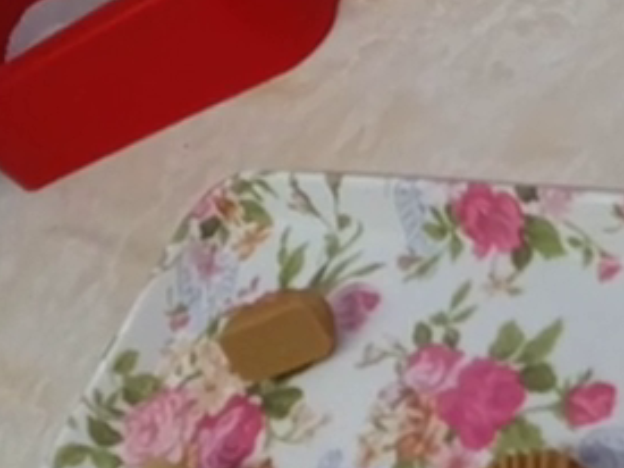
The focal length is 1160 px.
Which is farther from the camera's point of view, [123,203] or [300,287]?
[123,203]

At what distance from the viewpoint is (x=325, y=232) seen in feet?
1.175

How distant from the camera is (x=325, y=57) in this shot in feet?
1.397

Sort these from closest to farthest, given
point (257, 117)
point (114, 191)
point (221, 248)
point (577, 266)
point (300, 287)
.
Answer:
point (577, 266) → point (300, 287) → point (221, 248) → point (257, 117) → point (114, 191)

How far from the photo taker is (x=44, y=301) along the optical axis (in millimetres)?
455

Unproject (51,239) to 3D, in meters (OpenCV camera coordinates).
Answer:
(-0.109, 0.002, 0.482)

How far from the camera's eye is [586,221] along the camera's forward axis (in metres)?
0.278

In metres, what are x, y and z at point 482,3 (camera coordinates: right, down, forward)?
(0.056, -0.078, 0.384)

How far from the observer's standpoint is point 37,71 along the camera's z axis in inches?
17.87

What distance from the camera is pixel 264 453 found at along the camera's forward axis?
0.316m

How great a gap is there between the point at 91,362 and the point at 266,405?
4.05 inches

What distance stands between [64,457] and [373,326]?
0.368 ft

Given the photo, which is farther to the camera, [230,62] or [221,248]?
[230,62]

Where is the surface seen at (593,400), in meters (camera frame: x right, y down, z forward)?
(0.064, 0.038, 0.256)

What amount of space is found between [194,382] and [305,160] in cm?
8.8

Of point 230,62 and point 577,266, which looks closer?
point 577,266

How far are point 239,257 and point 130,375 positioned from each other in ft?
0.170

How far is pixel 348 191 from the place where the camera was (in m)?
0.342

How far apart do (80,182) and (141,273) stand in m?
0.091

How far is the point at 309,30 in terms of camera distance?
0.431 metres

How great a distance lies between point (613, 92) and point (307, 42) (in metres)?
0.146

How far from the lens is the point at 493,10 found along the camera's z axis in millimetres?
378

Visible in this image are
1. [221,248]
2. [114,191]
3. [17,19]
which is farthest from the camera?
[17,19]
